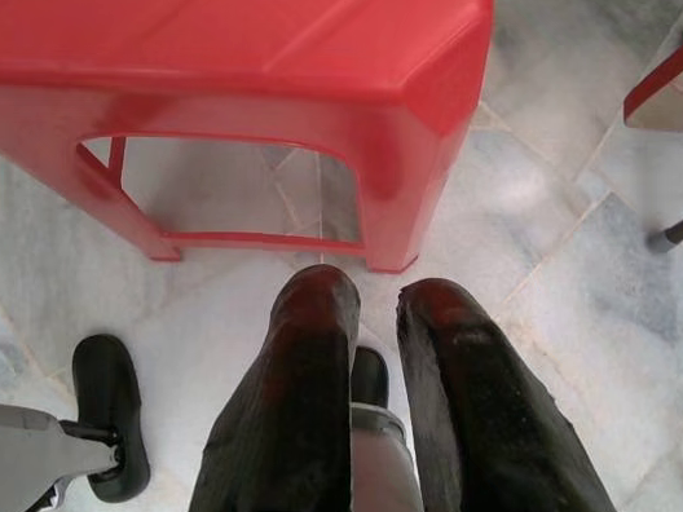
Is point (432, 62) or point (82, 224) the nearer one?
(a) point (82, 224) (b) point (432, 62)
b
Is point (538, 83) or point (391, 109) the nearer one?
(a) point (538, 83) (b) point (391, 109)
b
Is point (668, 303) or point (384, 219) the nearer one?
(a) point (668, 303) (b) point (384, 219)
b
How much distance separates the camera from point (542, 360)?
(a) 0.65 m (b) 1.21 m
a
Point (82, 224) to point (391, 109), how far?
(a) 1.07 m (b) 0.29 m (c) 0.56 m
c
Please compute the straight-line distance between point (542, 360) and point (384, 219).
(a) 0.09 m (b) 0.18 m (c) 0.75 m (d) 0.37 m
d
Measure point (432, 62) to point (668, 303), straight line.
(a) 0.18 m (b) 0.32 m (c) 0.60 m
c
